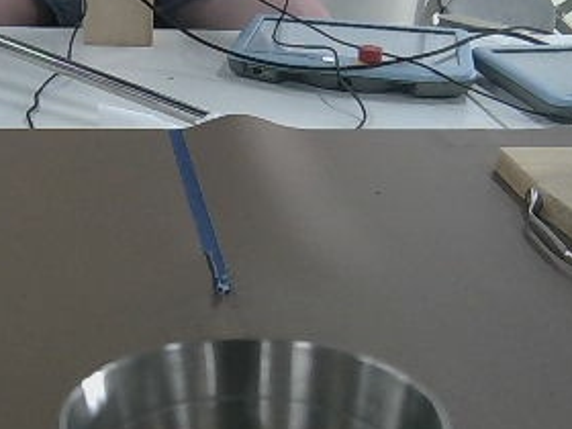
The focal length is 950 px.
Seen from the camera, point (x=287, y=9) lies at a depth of 1496 mm.
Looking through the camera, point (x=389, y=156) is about 687 mm away.
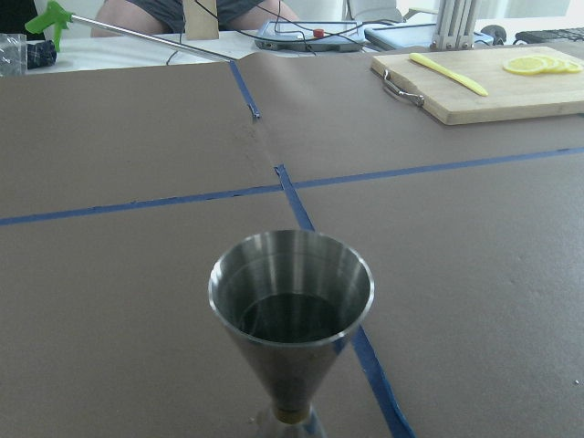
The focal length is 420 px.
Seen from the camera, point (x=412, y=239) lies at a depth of 327 mm.
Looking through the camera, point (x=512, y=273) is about 297 mm away.
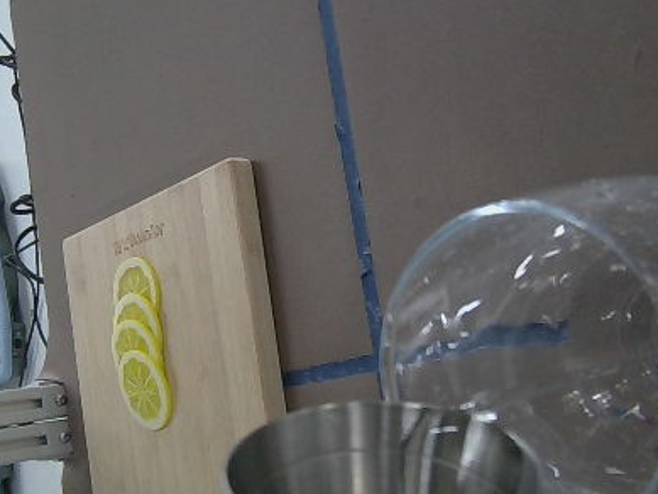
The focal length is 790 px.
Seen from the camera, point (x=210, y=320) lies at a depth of 510 mm.
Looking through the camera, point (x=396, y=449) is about 189 mm away.
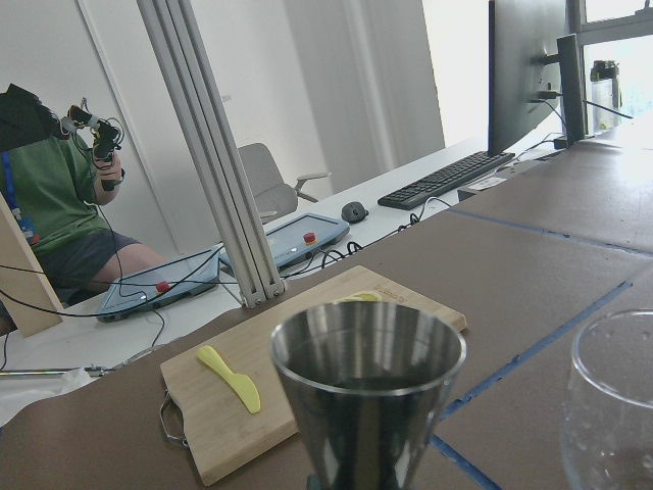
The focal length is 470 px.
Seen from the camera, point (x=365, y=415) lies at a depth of 155 mm.
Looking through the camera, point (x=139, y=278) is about 1236 mm away.
